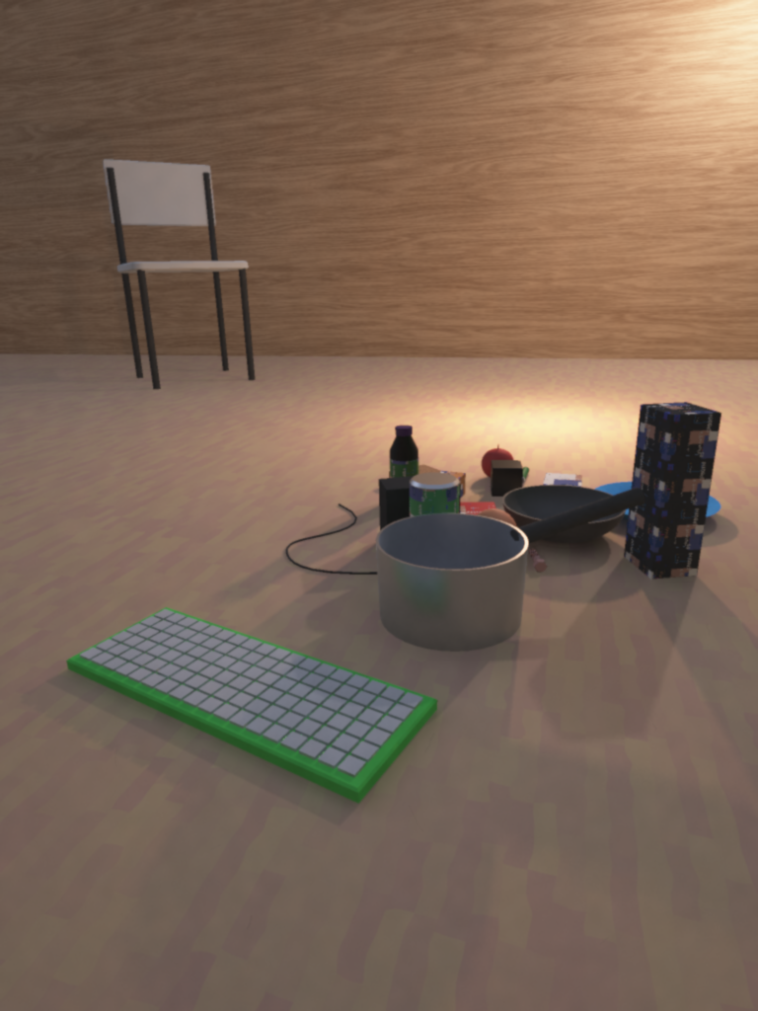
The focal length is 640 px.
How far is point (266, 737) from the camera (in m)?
0.53
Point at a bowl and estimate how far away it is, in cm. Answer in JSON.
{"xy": [557, 503], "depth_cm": 104.7}
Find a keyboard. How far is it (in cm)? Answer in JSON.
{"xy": [262, 698], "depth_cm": 58.3}
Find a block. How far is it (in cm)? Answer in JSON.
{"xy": [505, 476], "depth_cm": 114.4}
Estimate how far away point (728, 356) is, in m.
2.91
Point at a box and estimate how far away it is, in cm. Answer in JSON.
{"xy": [671, 488], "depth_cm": 79.0}
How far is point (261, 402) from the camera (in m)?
2.15
